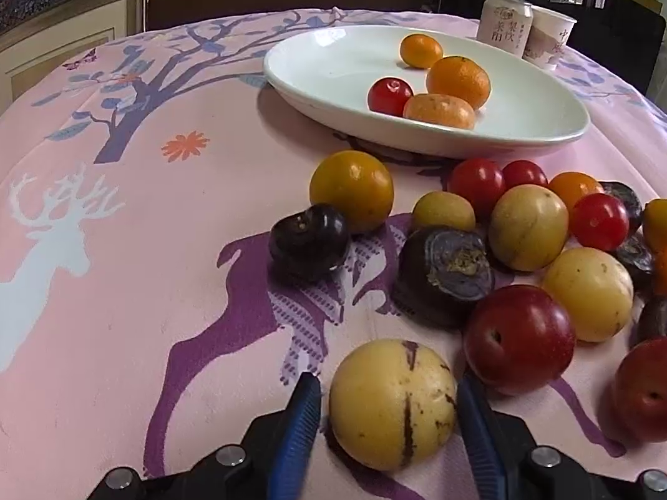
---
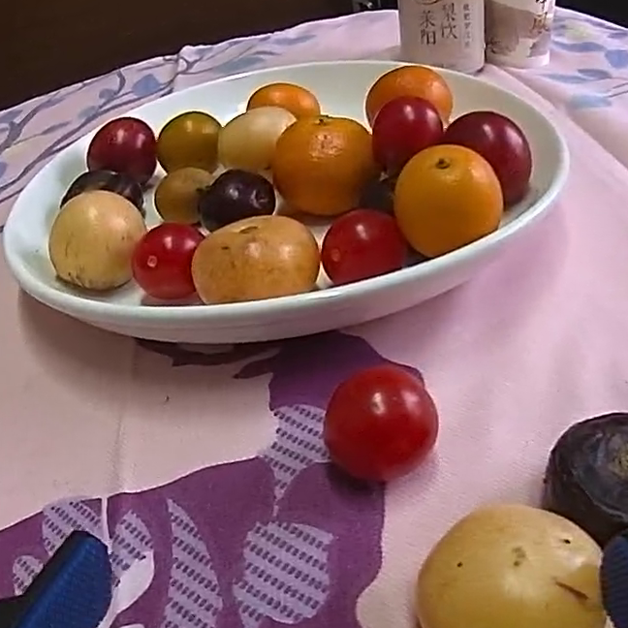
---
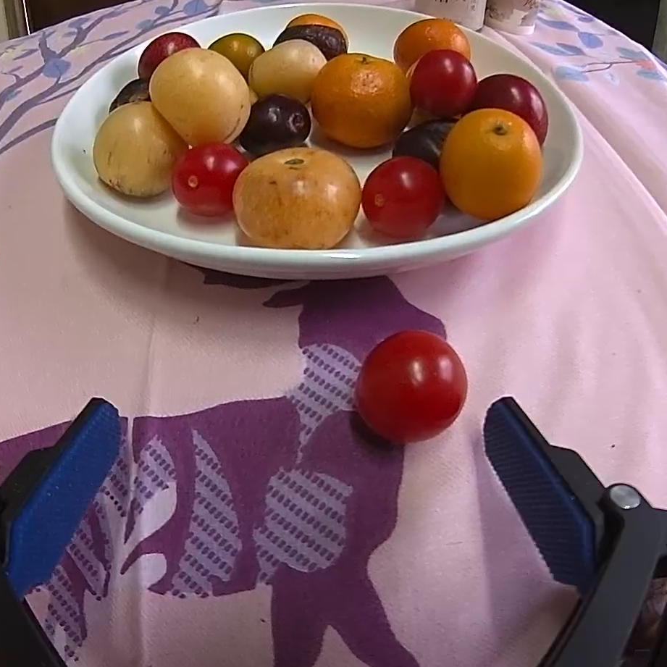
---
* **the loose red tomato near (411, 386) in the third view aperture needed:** 3.1 centimetres.
